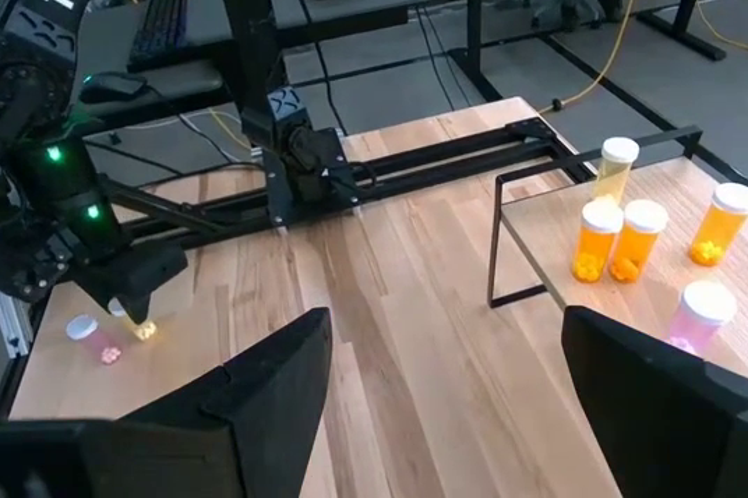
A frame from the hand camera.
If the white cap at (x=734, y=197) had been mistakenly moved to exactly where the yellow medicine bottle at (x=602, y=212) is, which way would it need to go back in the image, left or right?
right
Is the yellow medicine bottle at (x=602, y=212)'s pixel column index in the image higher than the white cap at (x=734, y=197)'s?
no
